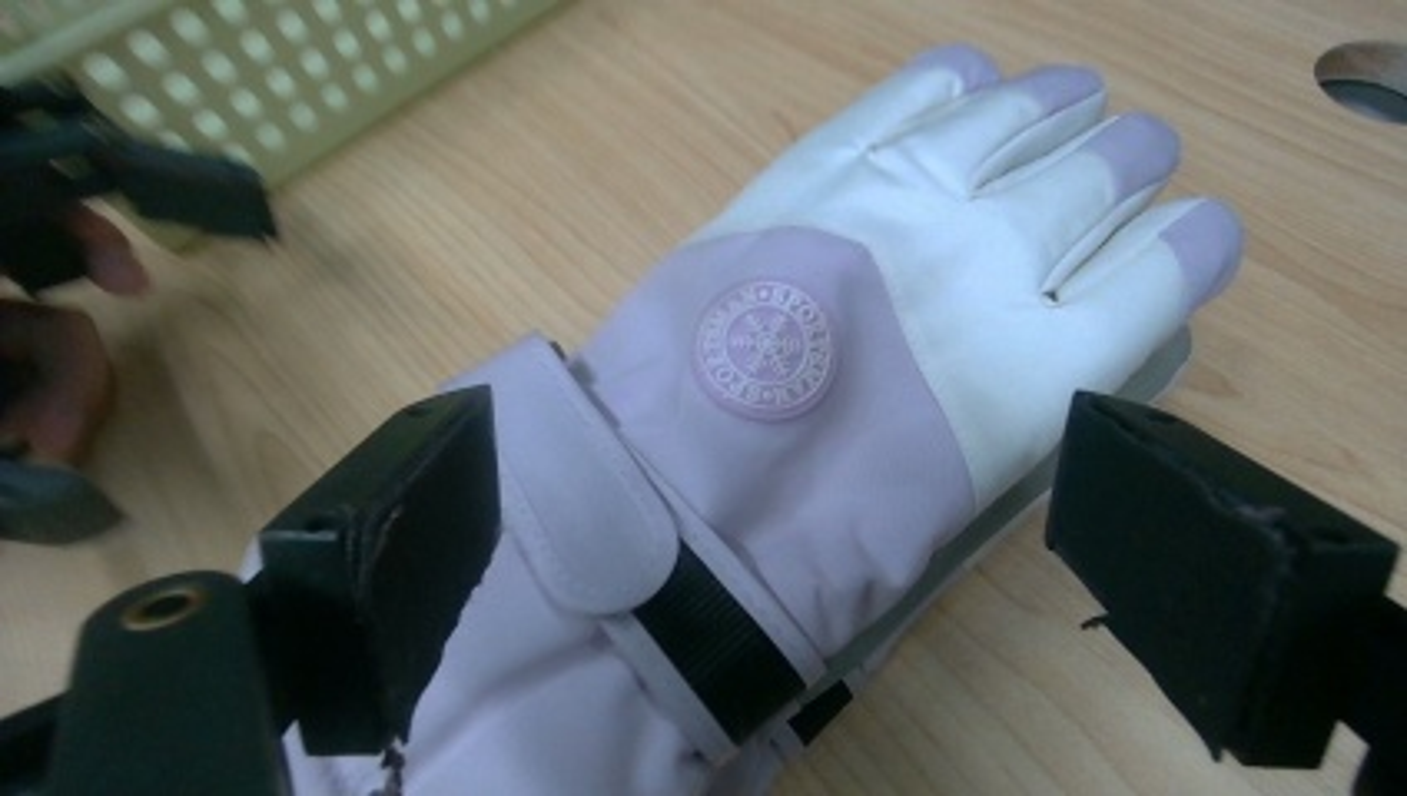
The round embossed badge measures 3 centimetres across.
